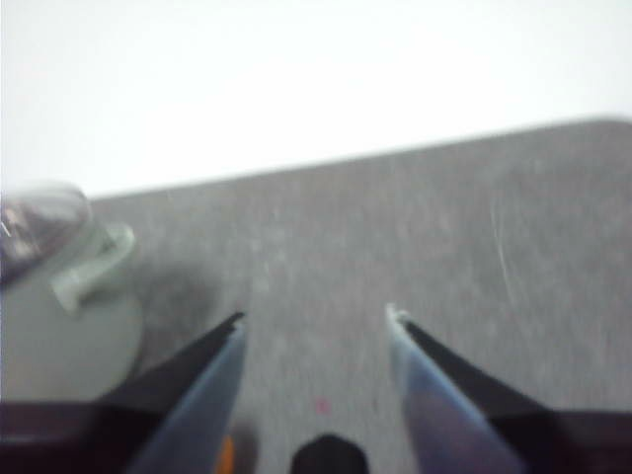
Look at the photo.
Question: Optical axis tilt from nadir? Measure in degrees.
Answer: 63 degrees

